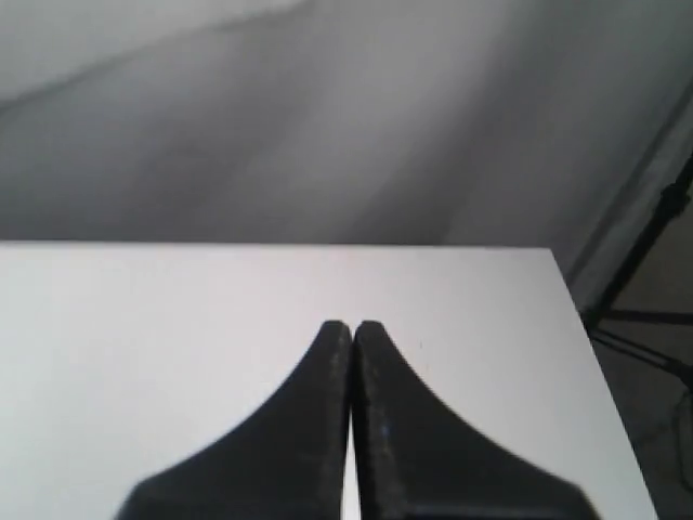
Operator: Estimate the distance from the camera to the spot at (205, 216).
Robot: approx. 826 mm
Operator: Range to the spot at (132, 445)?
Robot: approx. 405 mm
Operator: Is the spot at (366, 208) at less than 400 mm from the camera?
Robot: no
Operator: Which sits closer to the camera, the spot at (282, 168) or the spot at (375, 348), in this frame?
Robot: the spot at (375, 348)
